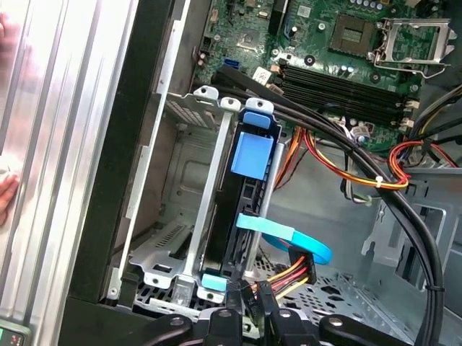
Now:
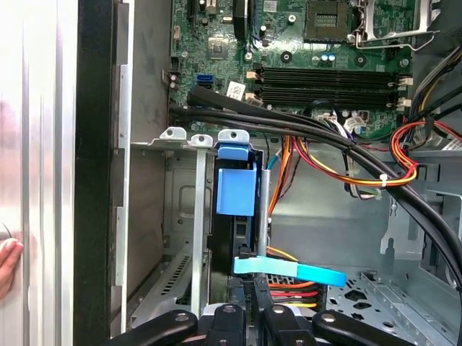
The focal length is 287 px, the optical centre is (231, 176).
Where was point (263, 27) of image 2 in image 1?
[294, 28]
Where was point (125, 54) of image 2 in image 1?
[180, 11]
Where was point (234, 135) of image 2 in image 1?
[260, 104]
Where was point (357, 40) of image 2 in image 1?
[376, 59]
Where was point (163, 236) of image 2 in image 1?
[160, 203]
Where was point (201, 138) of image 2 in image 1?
[230, 101]
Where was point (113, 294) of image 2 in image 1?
[121, 228]
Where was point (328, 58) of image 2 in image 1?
[347, 69]
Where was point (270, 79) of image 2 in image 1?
[291, 77]
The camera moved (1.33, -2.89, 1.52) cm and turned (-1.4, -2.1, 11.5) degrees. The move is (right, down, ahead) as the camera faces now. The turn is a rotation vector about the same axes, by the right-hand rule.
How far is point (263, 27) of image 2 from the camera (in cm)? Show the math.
In image 1: (294, 28)
Lens distortion: small
Without the rotation = (294, 28) rotated by (1.4, 2.1, -11.5) degrees = (274, 7)
Shift in y = 7 - 27 = -20 px
Pixels from centre = 7 - 176 = -169 px
Depth = (focal length * move down - pixels from centre * move ahead) / shift = (287 * (-2.89) - (-169) * 1.52) / (-20) = (-829.43 - (-256.88)) / (-20) = -572.55 / (-20) = 28.6 cm
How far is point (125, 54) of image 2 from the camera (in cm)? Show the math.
In image 1: (180, 11)
Lens distortion: small
Without the rotation = (180, 11) rotated by (1.4, 2.1, -11.5) degrees = (157, 16)
Shift in y = 16 - 54 = -38 px
Pixels from centre = 16 - 176 = -160 px
Depth = (focal length * move down - pixels from centre * move ahead) / shift = (287 * (-2.89) - (-160) * 1.52) / (-38) = (-829.43 - (-243.2)) / (-38) = -586.23 / (-38) = 15.4 cm
